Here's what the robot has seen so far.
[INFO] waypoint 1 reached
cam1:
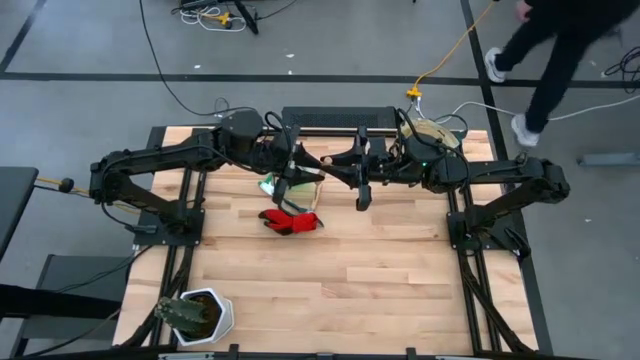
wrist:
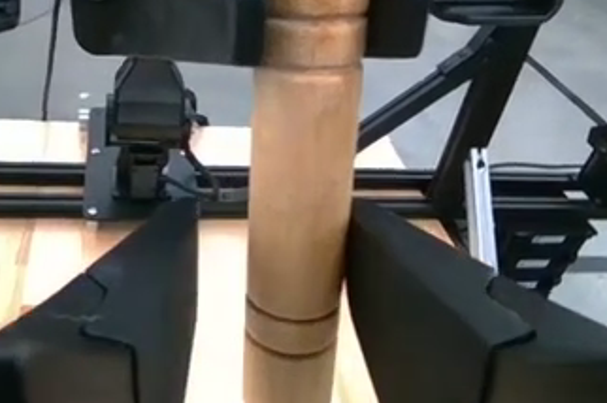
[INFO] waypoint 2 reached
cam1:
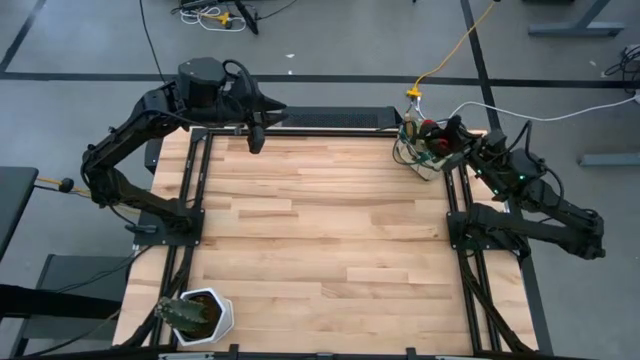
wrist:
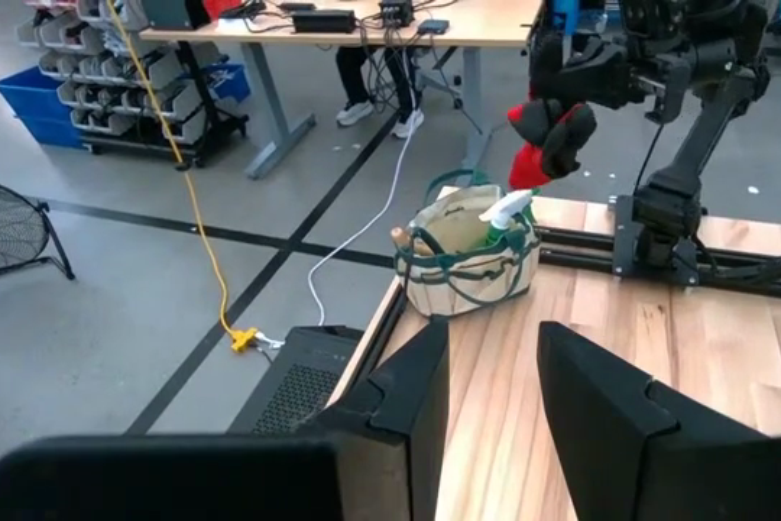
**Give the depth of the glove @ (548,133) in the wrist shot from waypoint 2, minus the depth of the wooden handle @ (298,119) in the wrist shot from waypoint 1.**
36.1 centimeters

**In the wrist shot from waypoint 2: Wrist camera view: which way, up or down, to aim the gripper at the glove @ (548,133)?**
Up

